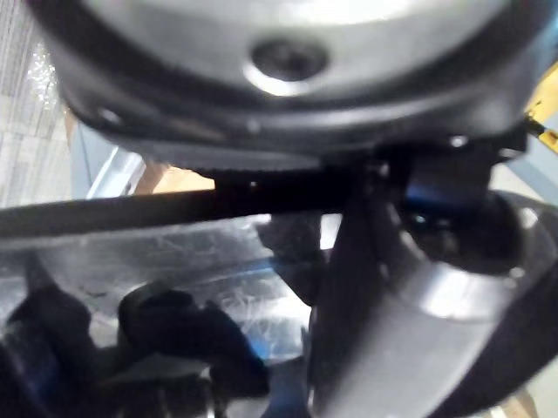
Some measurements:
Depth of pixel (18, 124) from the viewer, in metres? 0.675 metres
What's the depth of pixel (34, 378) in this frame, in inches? 2.8 inches
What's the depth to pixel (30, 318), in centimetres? 7.4 centimetres
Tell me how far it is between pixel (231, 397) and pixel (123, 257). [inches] 2.2 inches
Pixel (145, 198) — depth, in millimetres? 75 millimetres
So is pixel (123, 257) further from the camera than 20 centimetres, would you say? No
